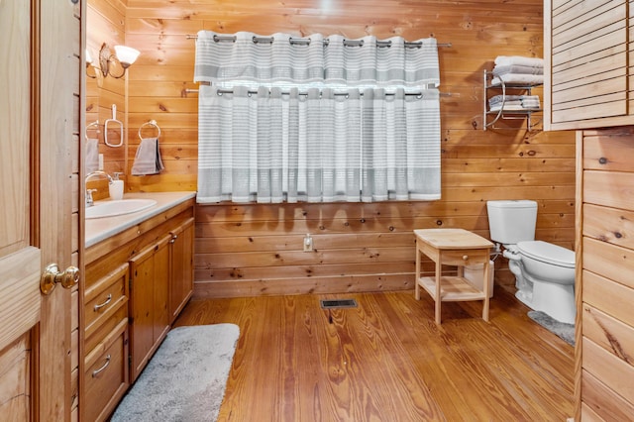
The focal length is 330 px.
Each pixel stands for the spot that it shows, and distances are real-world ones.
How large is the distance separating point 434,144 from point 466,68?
2.60 feet

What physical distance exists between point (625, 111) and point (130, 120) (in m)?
2.97

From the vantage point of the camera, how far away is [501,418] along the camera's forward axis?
1.48 m

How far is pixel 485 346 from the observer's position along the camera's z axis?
2.08 meters

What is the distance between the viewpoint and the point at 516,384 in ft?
5.59

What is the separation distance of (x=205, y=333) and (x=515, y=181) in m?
2.89

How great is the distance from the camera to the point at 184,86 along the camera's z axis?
271 cm

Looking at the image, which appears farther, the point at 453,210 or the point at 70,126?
the point at 453,210

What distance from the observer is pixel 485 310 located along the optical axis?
2400 millimetres

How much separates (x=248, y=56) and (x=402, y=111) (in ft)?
4.30

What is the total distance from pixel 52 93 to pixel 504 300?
10.3 ft

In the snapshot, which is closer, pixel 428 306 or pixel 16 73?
pixel 16 73

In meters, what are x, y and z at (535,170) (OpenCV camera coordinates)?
(2.00, -0.37, 3.04)

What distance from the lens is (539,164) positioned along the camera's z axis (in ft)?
9.97

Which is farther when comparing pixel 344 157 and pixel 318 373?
pixel 344 157

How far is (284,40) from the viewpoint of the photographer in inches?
103

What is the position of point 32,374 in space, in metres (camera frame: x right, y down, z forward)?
(-0.56, 0.32, 0.65)

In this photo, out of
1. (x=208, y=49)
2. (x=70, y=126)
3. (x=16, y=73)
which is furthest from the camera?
(x=208, y=49)

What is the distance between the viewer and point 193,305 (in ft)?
8.78

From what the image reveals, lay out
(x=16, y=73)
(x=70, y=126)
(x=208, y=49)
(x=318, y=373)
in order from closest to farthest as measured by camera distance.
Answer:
1. (x=16, y=73)
2. (x=70, y=126)
3. (x=318, y=373)
4. (x=208, y=49)

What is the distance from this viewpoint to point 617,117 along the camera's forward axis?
0.96 m

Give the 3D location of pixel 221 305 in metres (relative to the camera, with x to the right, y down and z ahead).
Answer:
(-0.77, 0.76, 2.68)

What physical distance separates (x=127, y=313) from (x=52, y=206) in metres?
1.02
